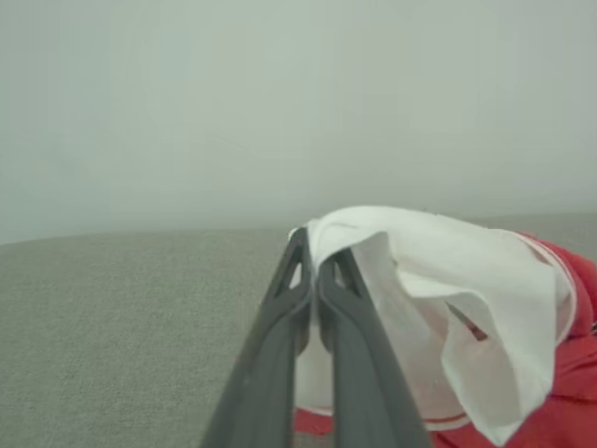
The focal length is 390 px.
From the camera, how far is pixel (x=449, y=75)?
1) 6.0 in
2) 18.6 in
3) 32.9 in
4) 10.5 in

2) 18.6 in

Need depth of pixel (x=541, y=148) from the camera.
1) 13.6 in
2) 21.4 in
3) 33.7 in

2) 21.4 in

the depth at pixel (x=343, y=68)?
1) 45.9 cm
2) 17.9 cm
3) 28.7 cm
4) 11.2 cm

1) 45.9 cm

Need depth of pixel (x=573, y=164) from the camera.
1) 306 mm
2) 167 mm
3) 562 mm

3) 562 mm

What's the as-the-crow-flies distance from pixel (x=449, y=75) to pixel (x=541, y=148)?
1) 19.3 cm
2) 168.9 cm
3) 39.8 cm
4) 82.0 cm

1) 19.3 cm

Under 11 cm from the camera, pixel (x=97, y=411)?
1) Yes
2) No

2) No

